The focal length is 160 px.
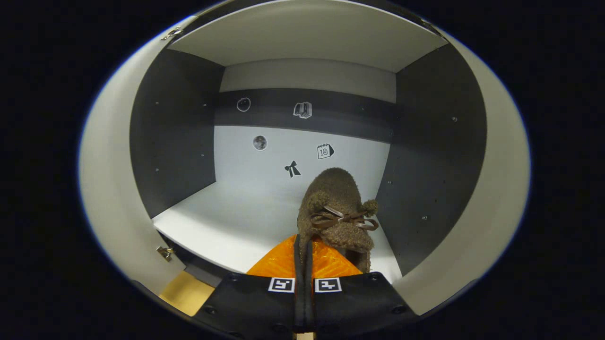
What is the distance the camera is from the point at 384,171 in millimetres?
361

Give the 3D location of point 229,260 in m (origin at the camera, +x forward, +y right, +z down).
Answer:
(0.181, -0.116, 0.155)

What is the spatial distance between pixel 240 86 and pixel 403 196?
0.49 meters

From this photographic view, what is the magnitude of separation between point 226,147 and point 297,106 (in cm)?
24.2

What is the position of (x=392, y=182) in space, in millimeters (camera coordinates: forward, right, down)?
(301, 202, 24)

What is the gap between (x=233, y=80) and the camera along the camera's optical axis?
1.053 ft

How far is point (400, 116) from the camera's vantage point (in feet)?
0.90

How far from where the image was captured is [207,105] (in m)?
0.32

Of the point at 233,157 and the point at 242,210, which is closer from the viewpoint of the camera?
the point at 242,210

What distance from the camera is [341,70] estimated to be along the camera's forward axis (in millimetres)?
284

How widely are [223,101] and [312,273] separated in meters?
0.47

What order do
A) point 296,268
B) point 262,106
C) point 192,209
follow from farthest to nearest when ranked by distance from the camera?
point 262,106 > point 192,209 > point 296,268

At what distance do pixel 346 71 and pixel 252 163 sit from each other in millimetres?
378

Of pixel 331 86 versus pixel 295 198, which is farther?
pixel 295 198

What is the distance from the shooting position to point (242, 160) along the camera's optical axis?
0.41 meters

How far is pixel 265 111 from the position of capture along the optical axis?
0.35 metres

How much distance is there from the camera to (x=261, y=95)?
13.22 inches

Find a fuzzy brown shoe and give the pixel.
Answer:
[338, 203]
